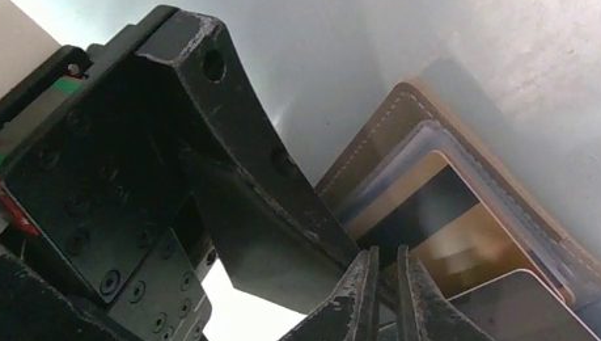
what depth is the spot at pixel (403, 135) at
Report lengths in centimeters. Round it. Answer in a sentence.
The spot at pixel (403, 135) sits 15 cm from the camera.
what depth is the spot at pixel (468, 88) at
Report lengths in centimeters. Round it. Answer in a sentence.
The spot at pixel (468, 88) sits 14 cm from the camera.
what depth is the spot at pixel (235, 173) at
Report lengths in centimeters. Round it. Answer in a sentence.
The spot at pixel (235, 173) sits 15 cm from the camera.
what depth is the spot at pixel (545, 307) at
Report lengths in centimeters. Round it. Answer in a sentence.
The spot at pixel (545, 307) sits 14 cm from the camera.
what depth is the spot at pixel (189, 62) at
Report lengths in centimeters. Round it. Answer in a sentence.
The spot at pixel (189, 62) sits 13 cm from the camera.
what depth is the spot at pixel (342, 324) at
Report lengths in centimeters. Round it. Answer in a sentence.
The spot at pixel (342, 324) sits 9 cm from the camera.
